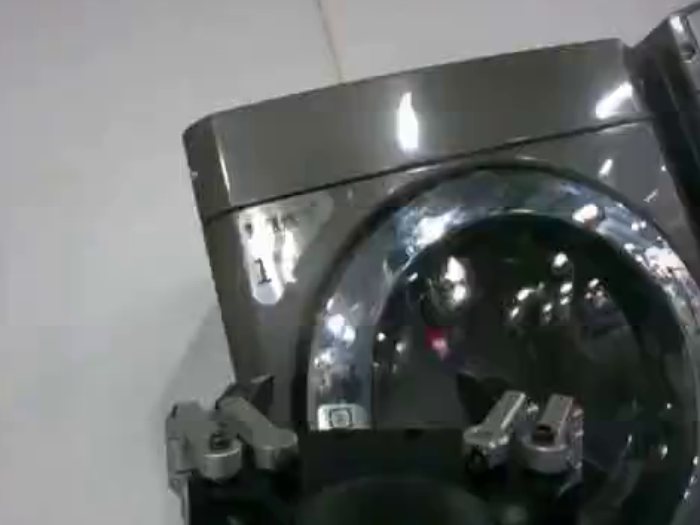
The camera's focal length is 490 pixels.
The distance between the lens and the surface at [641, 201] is 69.7 cm.
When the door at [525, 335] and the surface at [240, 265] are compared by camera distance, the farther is the door at [525, 335].
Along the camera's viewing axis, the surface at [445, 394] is 66.1 cm out.
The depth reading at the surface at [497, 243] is 67.5 cm.
